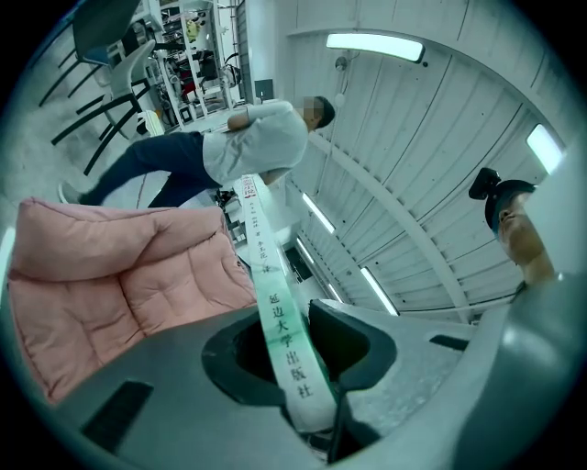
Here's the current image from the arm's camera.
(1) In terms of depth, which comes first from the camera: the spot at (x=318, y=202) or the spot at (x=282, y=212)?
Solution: Pretty sure it's the spot at (x=318, y=202).
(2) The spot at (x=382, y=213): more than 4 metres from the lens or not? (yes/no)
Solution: No.
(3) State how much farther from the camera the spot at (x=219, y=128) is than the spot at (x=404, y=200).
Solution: Something like 1.73 metres.
